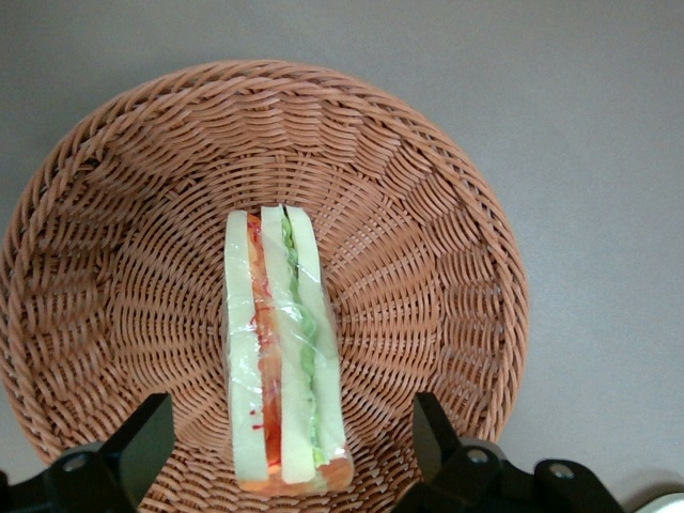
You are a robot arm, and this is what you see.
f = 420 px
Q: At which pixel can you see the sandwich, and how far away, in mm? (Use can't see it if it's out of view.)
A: (280, 342), 189 millimeters
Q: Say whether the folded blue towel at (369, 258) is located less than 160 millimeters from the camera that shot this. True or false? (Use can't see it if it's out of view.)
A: can't see it
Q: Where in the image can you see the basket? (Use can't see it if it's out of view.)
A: (449, 268)
